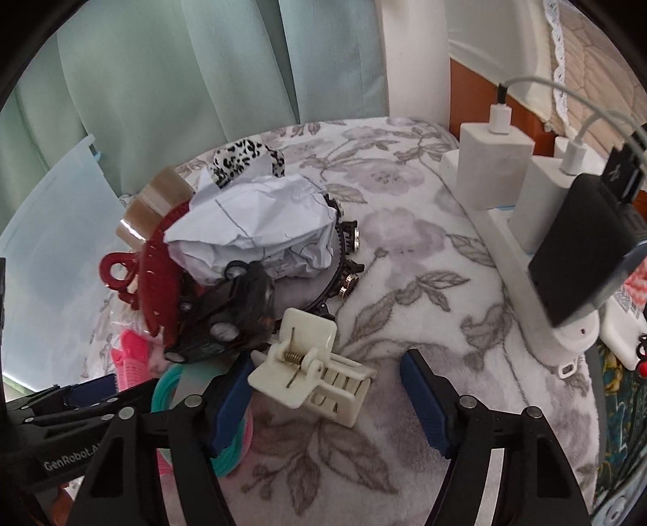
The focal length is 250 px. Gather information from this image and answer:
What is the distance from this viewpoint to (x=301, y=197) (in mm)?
116

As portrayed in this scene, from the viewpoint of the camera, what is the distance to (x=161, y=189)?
16.2 centimetres

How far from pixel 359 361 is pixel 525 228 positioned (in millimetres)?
118

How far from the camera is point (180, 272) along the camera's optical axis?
0.114m

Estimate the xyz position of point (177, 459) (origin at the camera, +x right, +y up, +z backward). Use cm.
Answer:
(-4.1, -4.8, -4.6)

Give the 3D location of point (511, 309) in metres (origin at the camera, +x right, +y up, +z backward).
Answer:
(0.108, -0.014, -0.117)

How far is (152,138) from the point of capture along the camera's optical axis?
0.277m

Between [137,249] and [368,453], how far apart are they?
23.5cm

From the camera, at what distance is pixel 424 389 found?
0.081 m

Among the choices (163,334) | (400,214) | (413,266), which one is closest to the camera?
(163,334)

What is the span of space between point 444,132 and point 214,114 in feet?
1.050

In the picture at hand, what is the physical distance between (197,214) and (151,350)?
12.2cm

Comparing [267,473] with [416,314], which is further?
[416,314]

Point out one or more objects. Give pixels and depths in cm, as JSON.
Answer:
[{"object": "leopard scrunchie", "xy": [243, 160], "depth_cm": 16.4}, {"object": "black toy car", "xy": [227, 320], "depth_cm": 8.3}, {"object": "white power strip", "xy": [518, 251], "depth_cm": 11.1}]

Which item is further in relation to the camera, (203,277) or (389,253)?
(389,253)

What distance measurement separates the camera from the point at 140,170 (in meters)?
0.327

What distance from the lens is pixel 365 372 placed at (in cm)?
10.7

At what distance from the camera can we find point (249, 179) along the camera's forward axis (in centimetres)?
14.5
